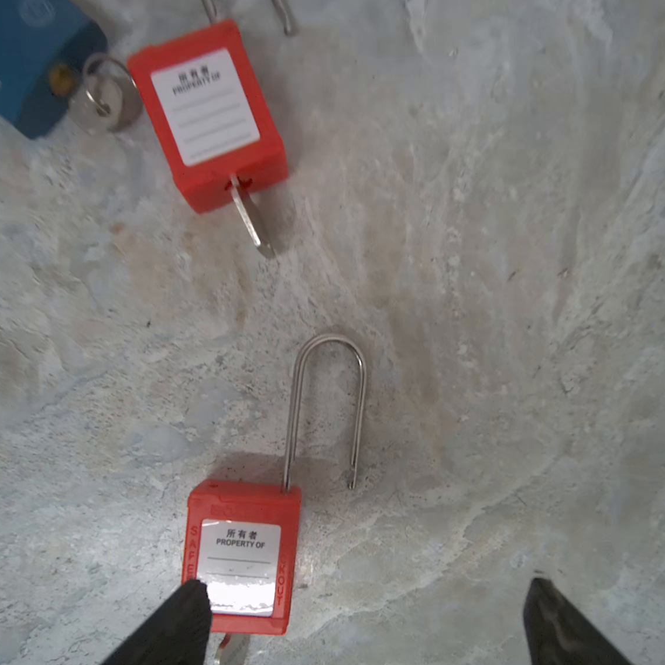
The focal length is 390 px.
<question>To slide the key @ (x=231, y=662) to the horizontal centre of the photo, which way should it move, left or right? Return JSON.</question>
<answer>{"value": "right"}</answer>
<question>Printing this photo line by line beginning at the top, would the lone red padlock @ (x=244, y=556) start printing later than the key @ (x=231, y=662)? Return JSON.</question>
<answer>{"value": "no"}</answer>
